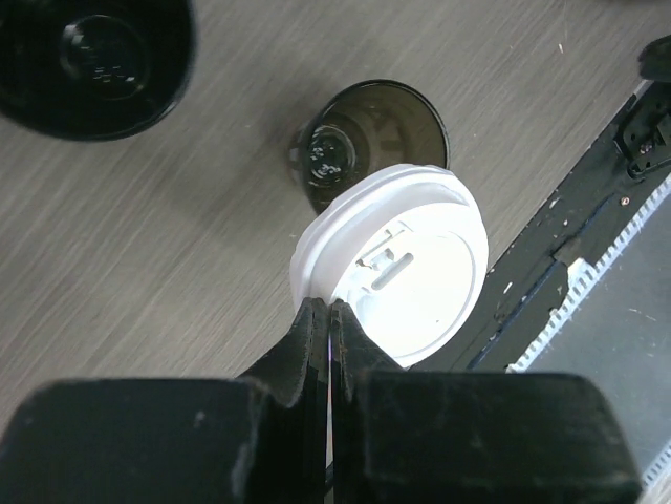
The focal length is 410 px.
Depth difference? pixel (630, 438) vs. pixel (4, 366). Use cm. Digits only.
28.1
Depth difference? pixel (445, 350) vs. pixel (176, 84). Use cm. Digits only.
22.7
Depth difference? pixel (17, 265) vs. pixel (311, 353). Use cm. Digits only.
16.7
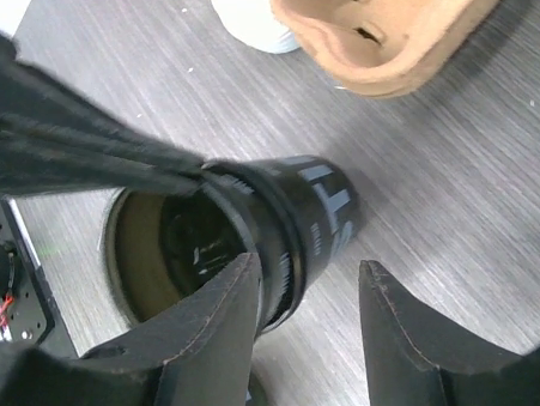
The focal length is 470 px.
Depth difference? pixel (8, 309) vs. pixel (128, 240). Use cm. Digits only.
32.9
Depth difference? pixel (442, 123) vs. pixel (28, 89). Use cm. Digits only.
12.7
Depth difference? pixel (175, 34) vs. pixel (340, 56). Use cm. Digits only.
19.3
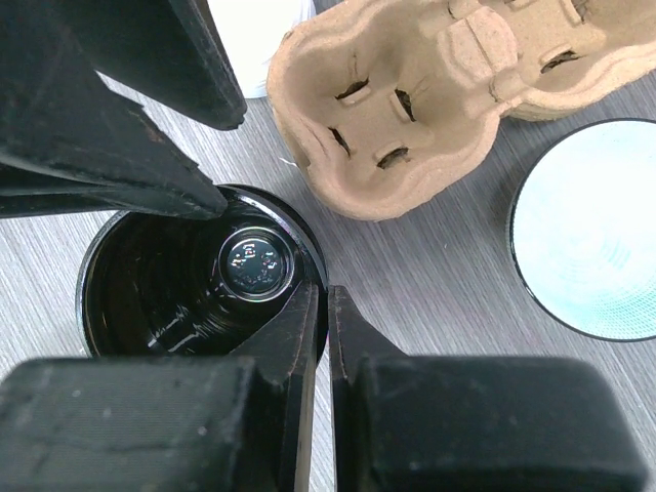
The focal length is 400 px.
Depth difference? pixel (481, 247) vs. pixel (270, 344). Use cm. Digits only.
17.6
